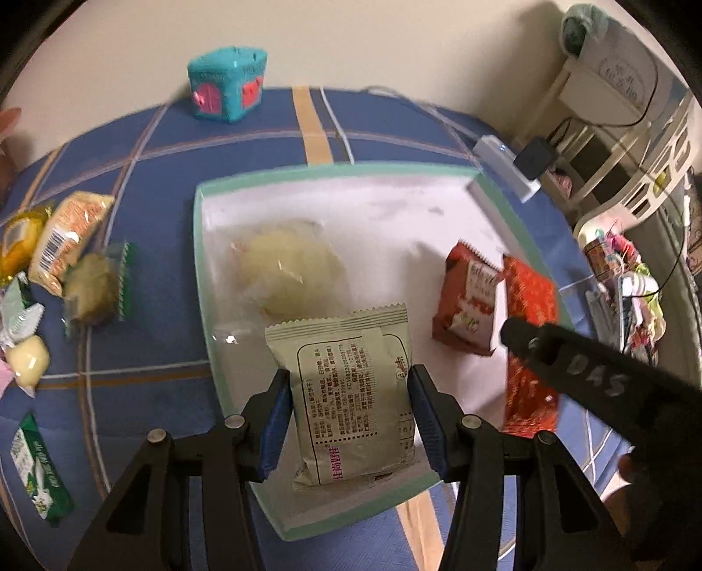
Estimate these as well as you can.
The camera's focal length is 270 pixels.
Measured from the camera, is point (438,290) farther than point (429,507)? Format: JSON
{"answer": true}
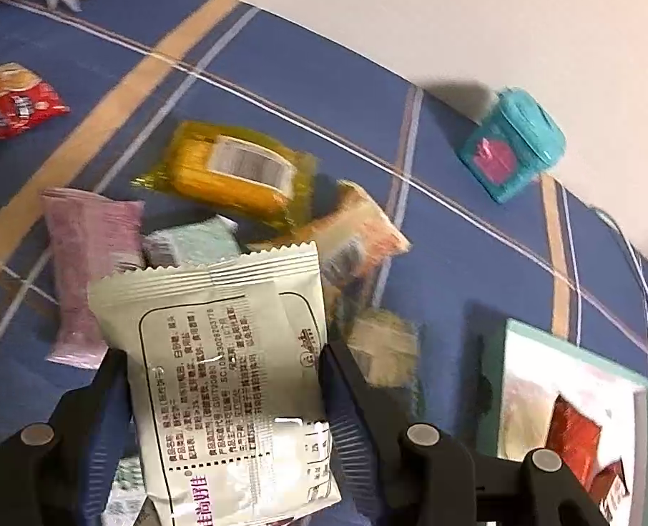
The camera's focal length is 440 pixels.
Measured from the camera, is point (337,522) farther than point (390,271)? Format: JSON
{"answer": false}
